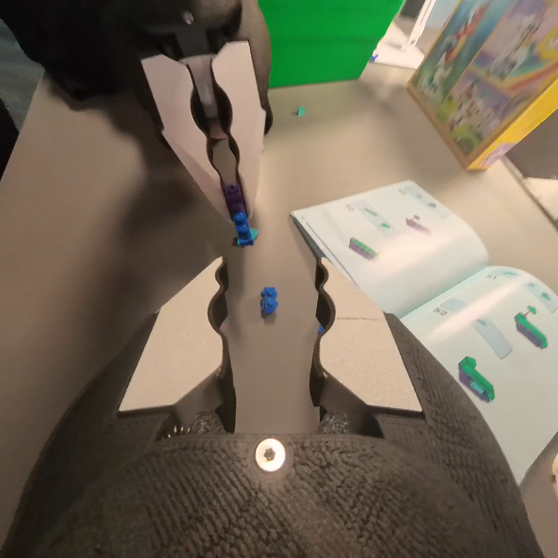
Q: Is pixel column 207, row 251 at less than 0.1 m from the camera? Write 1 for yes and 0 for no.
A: 0
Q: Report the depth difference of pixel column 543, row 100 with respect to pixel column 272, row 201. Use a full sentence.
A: Relative to pixel column 272, row 201, pixel column 543, row 100 is further back by 0.044 m.
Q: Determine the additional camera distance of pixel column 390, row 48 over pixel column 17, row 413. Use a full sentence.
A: The depth gap between pixel column 17, row 413 and the farther pixel column 390, row 48 is 0.357 m.
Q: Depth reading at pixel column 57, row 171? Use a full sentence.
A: Relative to the camera, pixel column 57, row 171 sits at a depth of 0.192 m.
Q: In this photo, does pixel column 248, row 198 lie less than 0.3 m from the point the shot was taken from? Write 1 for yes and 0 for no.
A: 1
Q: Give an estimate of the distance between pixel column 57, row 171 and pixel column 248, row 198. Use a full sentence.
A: Pixel column 57, row 171 and pixel column 248, row 198 are 0.162 m apart.
